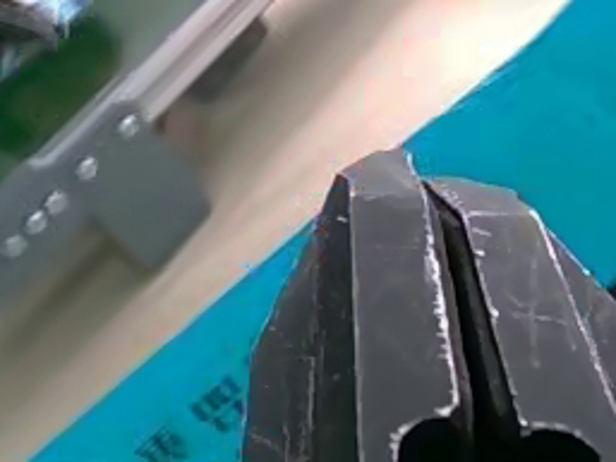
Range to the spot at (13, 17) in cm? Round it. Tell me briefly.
15 cm or so.
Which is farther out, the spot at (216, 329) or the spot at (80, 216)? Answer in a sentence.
The spot at (80, 216) is the more distant one.
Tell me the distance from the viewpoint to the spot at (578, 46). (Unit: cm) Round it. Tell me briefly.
Around 15 cm.
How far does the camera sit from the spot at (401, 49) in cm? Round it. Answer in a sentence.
The spot at (401, 49) sits about 42 cm away.
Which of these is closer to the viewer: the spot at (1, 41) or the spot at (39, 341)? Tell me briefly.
The spot at (1, 41), by the look of it.
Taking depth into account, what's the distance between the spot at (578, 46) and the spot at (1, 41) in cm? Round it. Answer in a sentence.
It comes to 9 cm.
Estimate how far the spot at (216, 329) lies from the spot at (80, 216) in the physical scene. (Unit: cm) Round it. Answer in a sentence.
It's about 22 cm.
